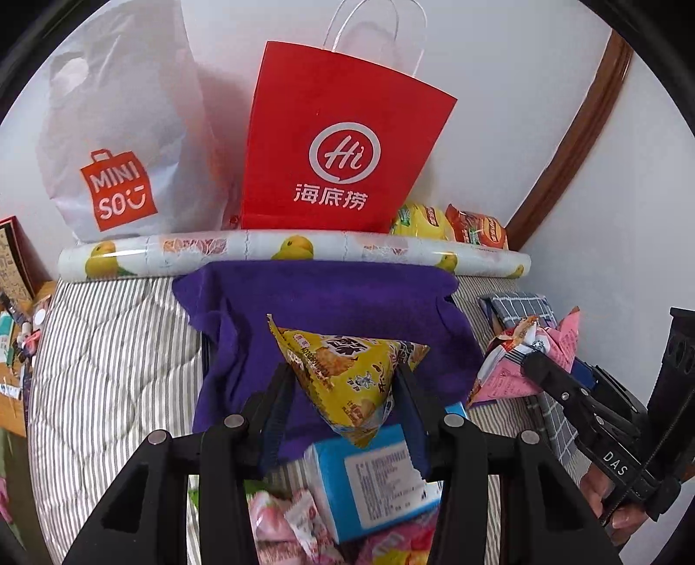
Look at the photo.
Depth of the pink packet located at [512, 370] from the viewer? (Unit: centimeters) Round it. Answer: About 15 cm.
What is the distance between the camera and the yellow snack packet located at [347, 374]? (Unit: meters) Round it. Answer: About 0.10 m.
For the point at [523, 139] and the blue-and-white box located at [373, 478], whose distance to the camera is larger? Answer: The point at [523, 139].
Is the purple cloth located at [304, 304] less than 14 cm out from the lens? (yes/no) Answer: No.
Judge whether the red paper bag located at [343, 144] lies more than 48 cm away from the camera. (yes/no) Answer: No.
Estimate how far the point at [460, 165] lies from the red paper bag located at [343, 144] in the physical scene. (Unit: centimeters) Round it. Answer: About 33 cm.
